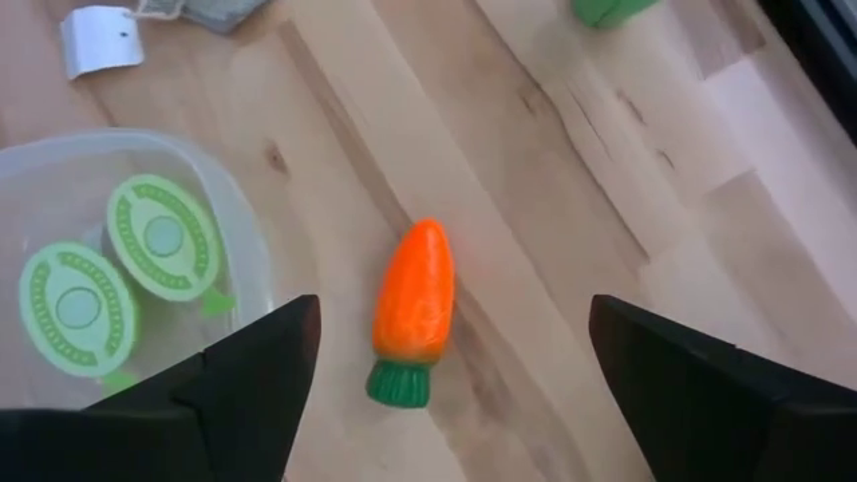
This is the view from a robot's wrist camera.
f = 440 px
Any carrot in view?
Yes.
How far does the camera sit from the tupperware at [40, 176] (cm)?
About 21.2 centimetres.
